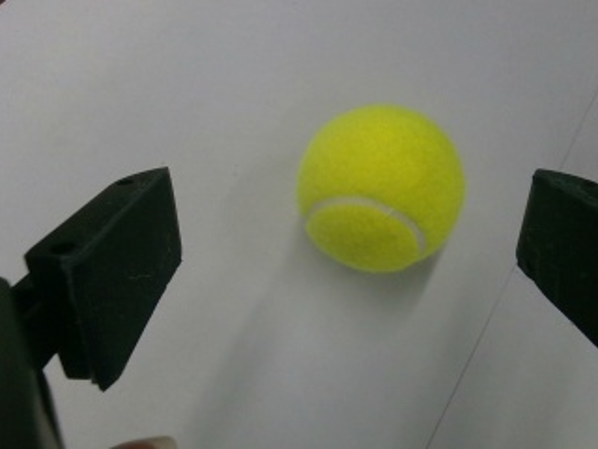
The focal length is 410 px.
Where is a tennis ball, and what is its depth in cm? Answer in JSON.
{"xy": [382, 188], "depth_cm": 13.4}
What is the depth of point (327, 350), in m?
0.176
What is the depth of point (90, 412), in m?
0.160
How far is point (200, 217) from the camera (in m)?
0.189
